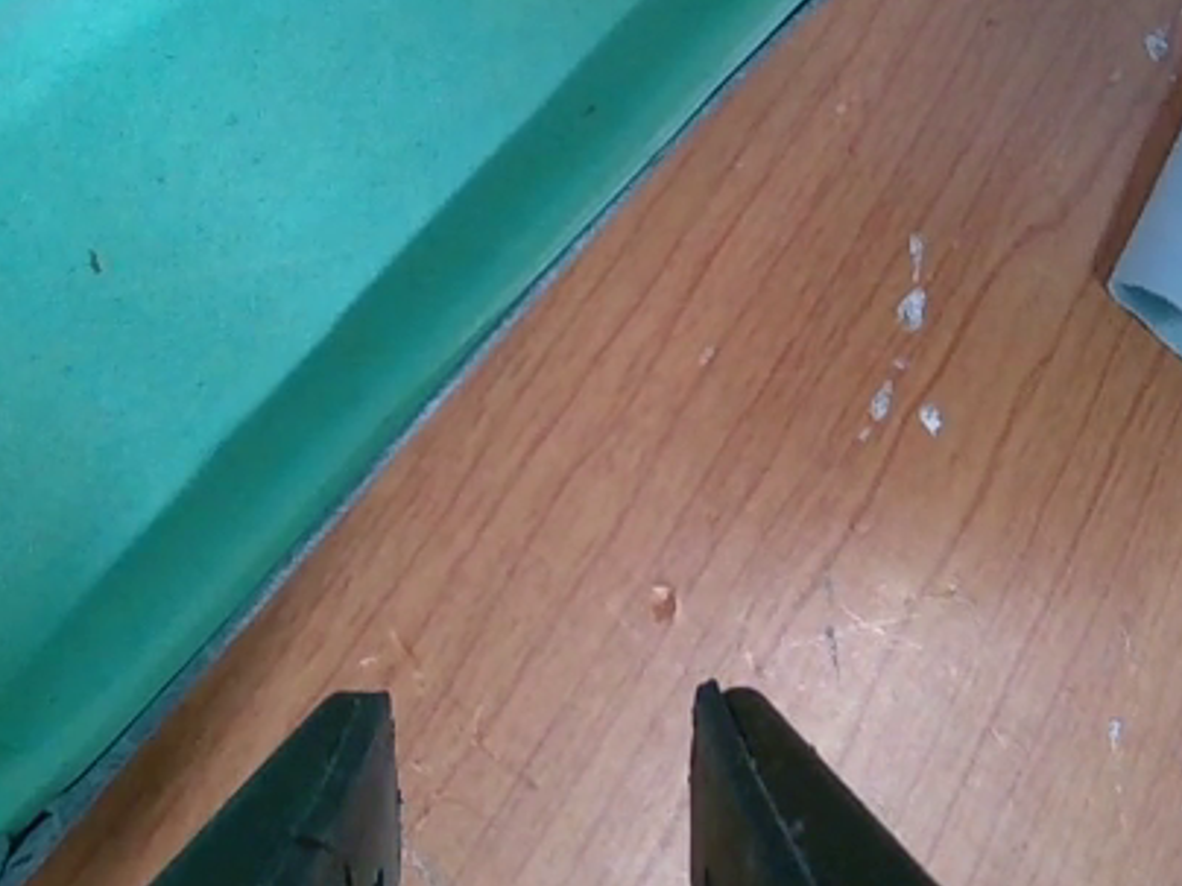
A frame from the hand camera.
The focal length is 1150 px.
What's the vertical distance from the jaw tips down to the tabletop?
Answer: ~4.1 centimetres
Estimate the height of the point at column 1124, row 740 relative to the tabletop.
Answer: ~0.0 centimetres
